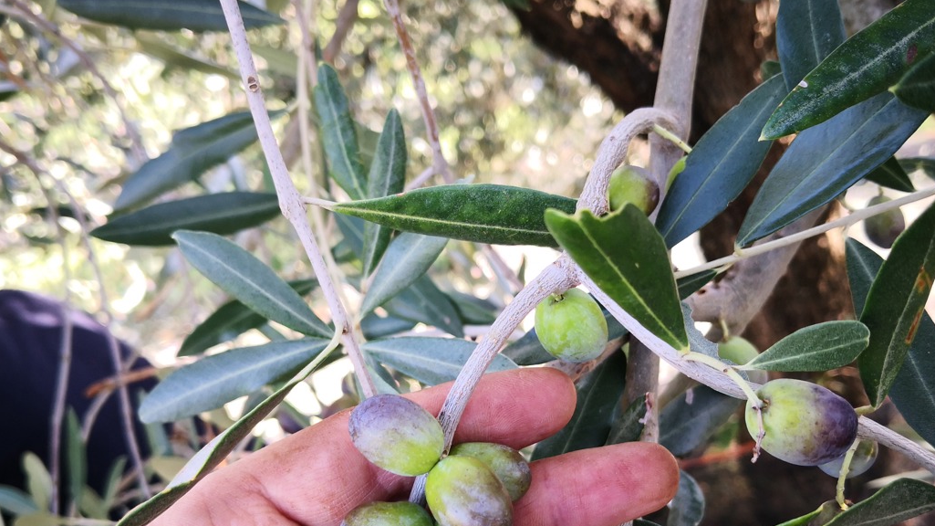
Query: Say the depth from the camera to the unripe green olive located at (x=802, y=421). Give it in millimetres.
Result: Roughly 180 millimetres.
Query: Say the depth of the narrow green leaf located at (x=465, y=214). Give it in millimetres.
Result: Roughly 197 millimetres.
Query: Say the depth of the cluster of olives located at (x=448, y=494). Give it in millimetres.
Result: Roughly 192 millimetres.
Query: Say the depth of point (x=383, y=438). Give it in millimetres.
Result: Roughly 194 millimetres.
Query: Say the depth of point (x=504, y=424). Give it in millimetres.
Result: Roughly 276 millimetres.
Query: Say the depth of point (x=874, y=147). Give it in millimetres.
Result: Roughly 206 millimetres.
